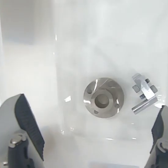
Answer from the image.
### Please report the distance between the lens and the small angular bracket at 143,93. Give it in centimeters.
19 centimeters.

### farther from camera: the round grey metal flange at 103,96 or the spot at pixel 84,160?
The spot at pixel 84,160.

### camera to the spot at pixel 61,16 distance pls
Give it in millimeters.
206 millimeters.

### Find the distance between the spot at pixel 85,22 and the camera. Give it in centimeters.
20 centimeters.

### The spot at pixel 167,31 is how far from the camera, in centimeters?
18 centimeters.

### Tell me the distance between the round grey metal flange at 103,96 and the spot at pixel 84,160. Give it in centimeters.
11 centimeters.

